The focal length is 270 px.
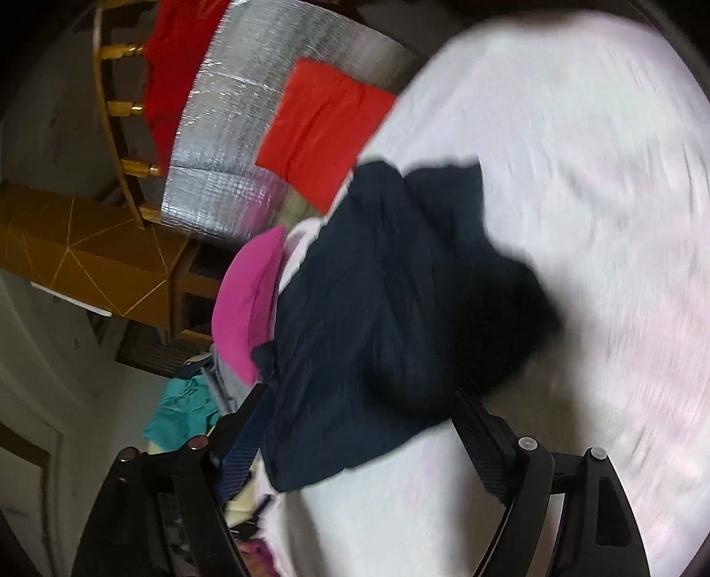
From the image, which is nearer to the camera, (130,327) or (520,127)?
(520,127)

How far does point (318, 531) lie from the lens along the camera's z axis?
0.31 m

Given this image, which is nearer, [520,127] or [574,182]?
[574,182]

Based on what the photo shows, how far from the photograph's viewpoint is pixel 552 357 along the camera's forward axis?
0.14m

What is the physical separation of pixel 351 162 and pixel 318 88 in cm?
27.5

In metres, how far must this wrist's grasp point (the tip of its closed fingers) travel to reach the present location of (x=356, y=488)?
0.21

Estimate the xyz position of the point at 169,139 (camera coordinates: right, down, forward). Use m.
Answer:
(-0.679, -0.621, 0.650)

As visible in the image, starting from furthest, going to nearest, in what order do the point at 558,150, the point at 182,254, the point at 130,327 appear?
1. the point at 130,327
2. the point at 182,254
3. the point at 558,150

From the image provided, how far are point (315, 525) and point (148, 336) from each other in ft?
17.36

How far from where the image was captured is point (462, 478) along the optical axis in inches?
6.15

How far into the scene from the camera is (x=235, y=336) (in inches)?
24.37

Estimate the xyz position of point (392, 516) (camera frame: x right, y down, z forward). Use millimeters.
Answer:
(31, 190, 200)

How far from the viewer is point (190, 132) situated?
0.65 meters

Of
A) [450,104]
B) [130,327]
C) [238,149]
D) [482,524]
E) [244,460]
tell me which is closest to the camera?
[244,460]

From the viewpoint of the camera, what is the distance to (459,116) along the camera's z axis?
0.27 m

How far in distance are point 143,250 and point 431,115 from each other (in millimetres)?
1161

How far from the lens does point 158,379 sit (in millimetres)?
3758

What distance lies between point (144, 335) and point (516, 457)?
559.5 cm

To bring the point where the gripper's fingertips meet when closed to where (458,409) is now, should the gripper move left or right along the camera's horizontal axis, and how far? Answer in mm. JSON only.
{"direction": "right", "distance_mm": 39}

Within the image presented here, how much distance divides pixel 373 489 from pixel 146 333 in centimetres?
545.0

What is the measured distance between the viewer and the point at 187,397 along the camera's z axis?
91.7cm

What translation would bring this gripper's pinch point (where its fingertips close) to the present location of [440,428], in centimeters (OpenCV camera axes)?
(6.2, 5.3, 6.2)

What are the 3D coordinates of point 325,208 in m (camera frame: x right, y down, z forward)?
(-0.093, -0.288, 0.717)

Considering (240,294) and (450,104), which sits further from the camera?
(240,294)

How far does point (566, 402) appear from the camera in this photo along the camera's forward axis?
0.12m

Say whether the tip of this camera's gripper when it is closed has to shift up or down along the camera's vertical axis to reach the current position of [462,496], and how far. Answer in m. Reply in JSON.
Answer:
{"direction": "down", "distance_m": 0.092}

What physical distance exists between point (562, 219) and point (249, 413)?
22.2 centimetres
